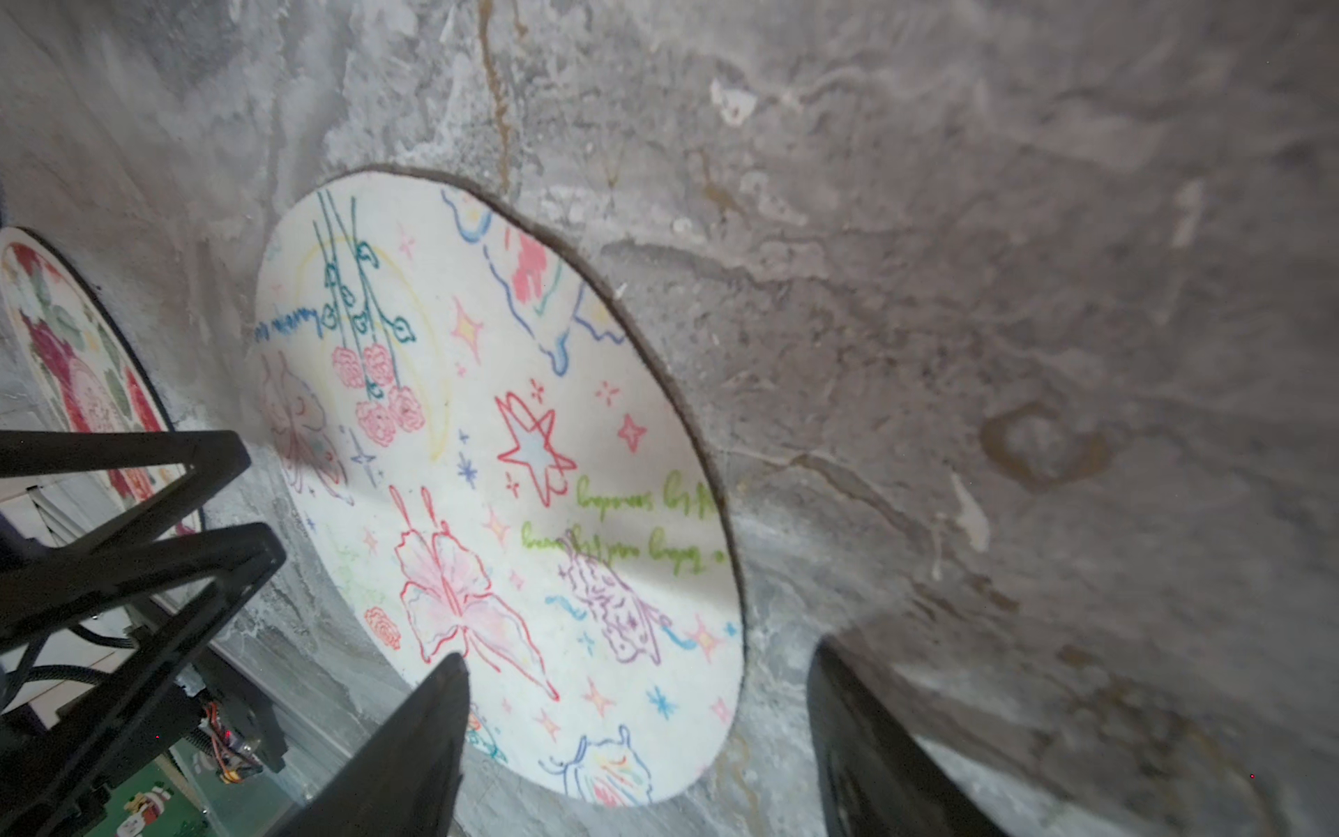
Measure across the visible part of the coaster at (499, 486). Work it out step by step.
Real size ~ 17.6 cm
Edge pixels: (319, 190), (683, 790)
Size in pixels = sqrt((683 - 319)**2 + (790 - 190)**2) = 702 px
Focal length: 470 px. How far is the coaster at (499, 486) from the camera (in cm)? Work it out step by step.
Distance = focal length * real size / size in pixels = 470 * 17.6 / 702 = 11.8 cm
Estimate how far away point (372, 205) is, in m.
0.109
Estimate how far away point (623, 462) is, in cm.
10.1
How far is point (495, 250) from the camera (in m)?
0.097
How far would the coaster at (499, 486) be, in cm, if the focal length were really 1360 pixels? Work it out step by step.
Distance = focal length * real size / size in pixels = 1360 * 17.6 / 702 = 34.1 cm
